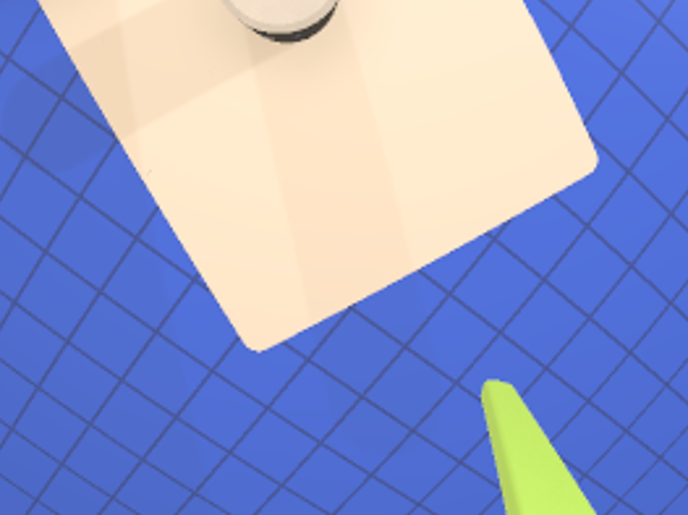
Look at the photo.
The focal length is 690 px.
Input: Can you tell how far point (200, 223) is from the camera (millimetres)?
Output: 470 mm
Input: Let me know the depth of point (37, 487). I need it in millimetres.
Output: 524 mm
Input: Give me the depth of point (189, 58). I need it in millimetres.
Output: 440 mm
